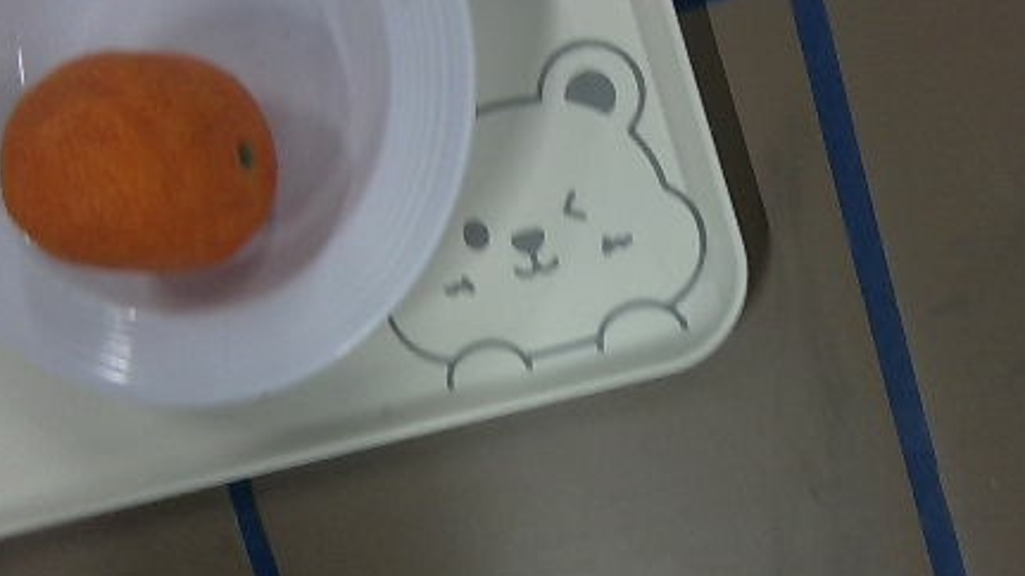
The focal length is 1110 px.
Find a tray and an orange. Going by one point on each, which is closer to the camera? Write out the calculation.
Tray: at (588, 270), depth ≈ 36.7 cm
Orange: at (139, 165), depth ≈ 31.2 cm
Depths: 31.2 < 36.7
Closer: orange
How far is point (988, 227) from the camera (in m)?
0.342
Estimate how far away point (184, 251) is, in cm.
33.3
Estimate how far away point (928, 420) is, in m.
0.355
